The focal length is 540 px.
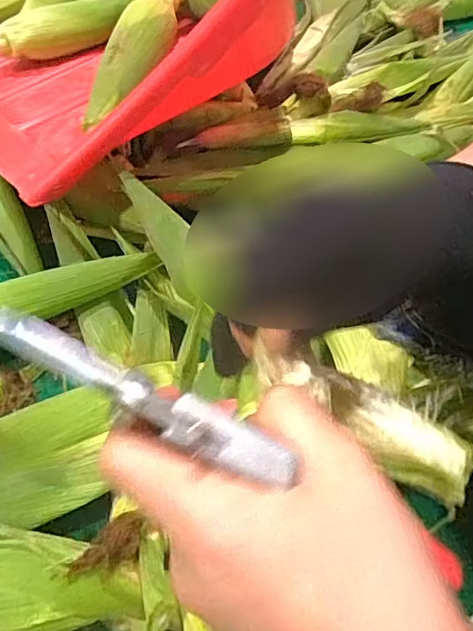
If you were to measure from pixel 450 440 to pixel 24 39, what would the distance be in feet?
1.982

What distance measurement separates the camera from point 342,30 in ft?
2.173

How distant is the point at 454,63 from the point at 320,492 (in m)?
0.613

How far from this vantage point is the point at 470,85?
0.631 meters

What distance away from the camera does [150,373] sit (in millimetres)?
466

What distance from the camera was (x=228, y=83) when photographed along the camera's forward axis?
563 millimetres

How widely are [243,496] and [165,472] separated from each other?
0.089ft

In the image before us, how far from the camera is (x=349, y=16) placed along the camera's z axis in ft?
2.210

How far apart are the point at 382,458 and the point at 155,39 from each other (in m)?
0.497

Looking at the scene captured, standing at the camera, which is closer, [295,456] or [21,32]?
[295,456]

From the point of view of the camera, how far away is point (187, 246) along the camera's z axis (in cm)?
47.6

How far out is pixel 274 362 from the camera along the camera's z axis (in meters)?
0.232

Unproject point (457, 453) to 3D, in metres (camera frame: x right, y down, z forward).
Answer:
(0.089, 0.052, 0.248)

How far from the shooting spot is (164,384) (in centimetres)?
46.0

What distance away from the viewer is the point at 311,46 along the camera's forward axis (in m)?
0.659

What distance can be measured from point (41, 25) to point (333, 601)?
640 mm

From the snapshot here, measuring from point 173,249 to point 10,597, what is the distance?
0.274 m

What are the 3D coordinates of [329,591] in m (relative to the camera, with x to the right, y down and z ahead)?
(0.025, 0.074, 0.175)

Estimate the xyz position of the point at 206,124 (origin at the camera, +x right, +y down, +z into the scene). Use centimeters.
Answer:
(-3.7, -22.9, 60.4)
